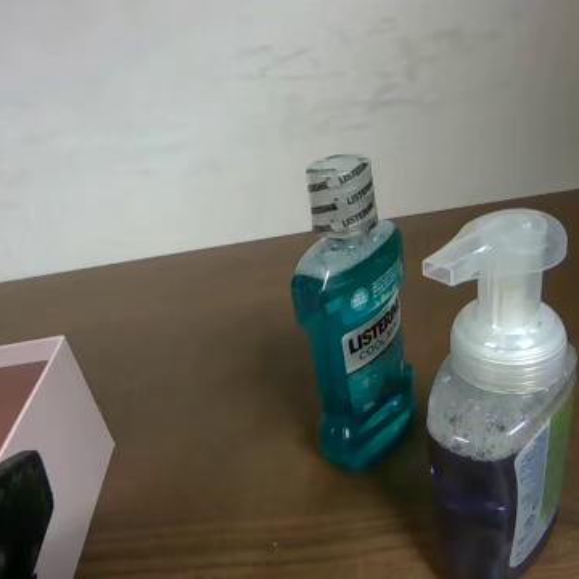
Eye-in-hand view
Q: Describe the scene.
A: A teal bottle of Listerine mouthwash and a clear pump bottle of dark purple liquid stand on a brown wooden surface. Part of a pale pink open box is at the left, with a dark gripper finger in front of it. A plain whitish wall is behind.
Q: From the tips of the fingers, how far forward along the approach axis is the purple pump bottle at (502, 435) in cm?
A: 7.8
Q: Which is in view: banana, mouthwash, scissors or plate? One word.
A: Mouthwash
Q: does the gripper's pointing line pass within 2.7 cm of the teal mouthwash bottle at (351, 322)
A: nope
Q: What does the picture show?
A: Two bottles, one of teal mouthwash and one with a pump and purple liquid, stand on a brown wooden surface near a pale pink box.
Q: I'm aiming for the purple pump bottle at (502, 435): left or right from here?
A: right
